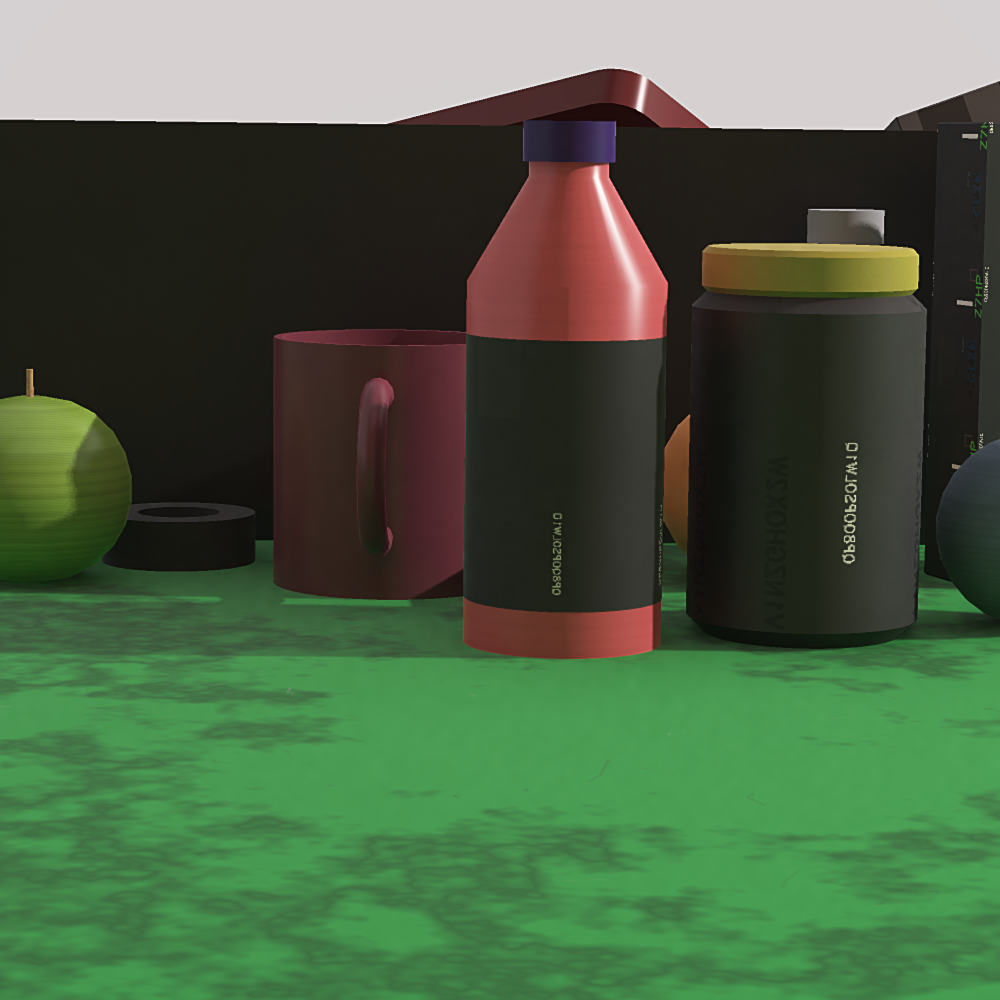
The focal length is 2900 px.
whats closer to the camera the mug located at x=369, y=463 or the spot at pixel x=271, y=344 mug located at x=369, y=463
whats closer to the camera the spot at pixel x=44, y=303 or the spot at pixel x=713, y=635 spot at pixel x=713, y=635
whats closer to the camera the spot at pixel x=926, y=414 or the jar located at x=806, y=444 jar located at x=806, y=444
